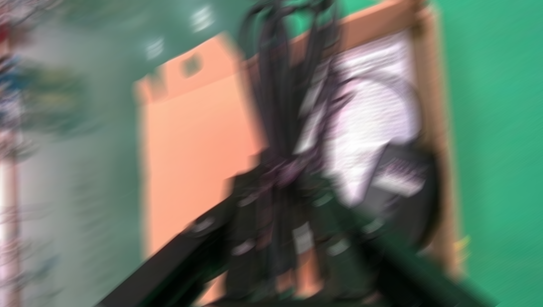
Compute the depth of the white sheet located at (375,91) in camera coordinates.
About 0.266m.

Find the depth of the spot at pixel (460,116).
About 0.228m.

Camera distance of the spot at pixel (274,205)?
About 0.151m.

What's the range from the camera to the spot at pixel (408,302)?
About 0.091m.

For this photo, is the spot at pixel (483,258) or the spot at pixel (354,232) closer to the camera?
The spot at pixel (354,232).

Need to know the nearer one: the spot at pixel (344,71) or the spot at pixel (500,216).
The spot at pixel (500,216).

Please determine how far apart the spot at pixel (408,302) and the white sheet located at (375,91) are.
About 0.207m.

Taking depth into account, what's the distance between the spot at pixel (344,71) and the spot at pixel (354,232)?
About 0.208m.

